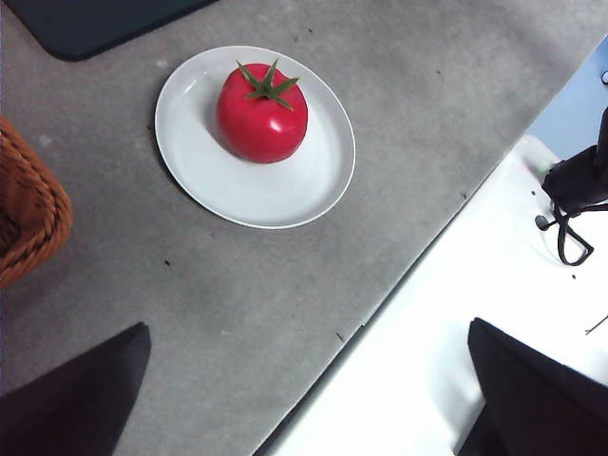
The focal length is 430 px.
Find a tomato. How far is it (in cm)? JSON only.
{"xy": [262, 109], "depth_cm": 34.9}
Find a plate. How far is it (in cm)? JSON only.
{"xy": [286, 194], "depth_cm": 40.3}
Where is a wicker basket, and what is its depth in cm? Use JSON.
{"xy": [36, 218], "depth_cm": 28.1}
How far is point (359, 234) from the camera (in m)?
0.420
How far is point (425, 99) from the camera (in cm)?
51.1
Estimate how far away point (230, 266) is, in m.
0.366
